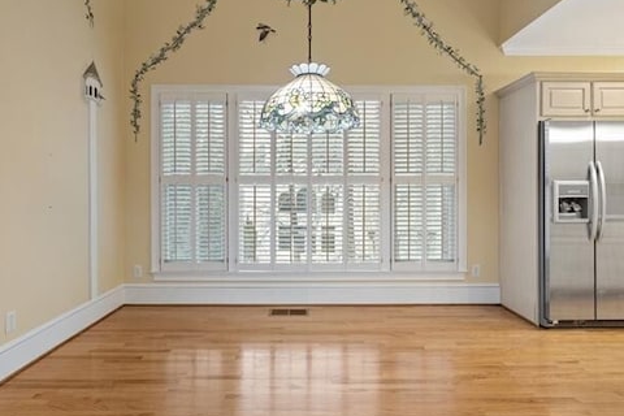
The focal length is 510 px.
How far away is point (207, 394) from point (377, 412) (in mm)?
989

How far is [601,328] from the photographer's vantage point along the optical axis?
178 inches

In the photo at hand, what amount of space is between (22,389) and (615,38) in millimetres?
5702

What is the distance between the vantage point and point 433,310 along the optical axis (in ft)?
16.8

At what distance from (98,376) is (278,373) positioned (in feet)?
3.81

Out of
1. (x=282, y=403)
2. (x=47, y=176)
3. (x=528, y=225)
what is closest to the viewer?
(x=282, y=403)

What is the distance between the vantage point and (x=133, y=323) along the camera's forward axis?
461 centimetres

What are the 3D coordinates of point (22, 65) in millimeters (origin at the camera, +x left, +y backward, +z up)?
(1932, -3348, 952)

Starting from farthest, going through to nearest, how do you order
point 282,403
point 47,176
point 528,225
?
point 528,225 > point 47,176 > point 282,403

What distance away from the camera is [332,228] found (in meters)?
5.32

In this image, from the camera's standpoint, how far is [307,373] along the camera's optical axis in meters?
3.31

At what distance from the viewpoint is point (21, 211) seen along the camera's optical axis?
3374 mm

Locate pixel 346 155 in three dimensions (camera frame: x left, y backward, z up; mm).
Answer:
(-361, -5292, 555)

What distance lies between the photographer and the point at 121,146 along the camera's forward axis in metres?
5.21

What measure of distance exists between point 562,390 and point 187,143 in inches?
156

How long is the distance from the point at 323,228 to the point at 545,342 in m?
2.31

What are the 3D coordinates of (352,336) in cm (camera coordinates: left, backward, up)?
(-34, -420, -105)

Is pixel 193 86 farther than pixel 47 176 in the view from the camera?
Yes

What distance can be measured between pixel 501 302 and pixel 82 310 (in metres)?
4.04

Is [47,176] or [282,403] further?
[47,176]

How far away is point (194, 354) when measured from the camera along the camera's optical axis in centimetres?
372

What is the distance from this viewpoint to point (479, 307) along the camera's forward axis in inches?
206

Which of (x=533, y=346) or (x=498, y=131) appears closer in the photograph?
(x=533, y=346)
